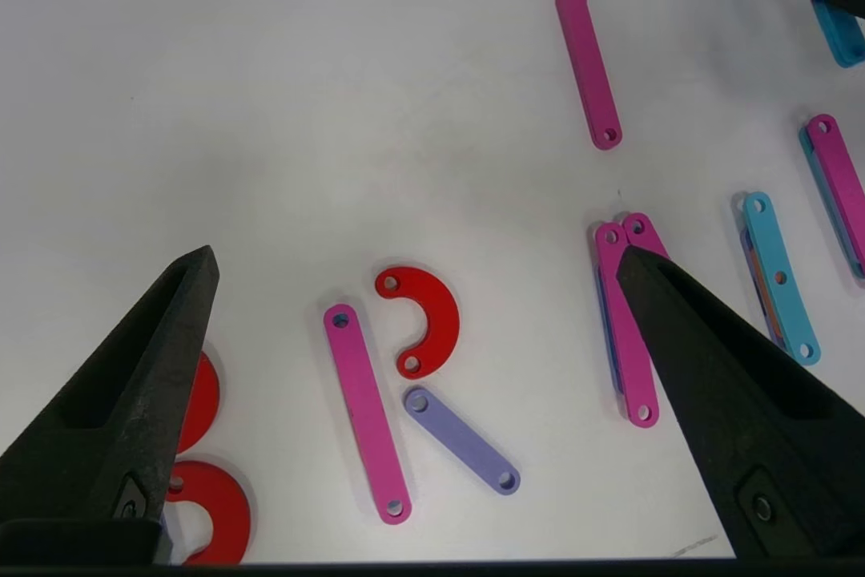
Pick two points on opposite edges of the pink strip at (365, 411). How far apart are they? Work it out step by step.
True size: about 13.2 cm
Edge pixels: (335, 305), (398, 523)
Size in the image = sqrt((398 - 335)^2 + (523 - 305)^2) = 227 px
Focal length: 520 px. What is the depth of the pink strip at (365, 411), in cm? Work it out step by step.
Distance = focal length * true size / size in the image = 520 * 13.2 / 227 = 30.2 cm
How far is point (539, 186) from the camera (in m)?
0.338
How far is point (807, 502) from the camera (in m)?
0.070
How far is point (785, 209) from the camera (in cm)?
35.8
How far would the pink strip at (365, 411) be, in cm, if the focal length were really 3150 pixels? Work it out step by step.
Distance = focal length * true size / size in the image = 3150 * 13.2 / 227 = 183.2 cm
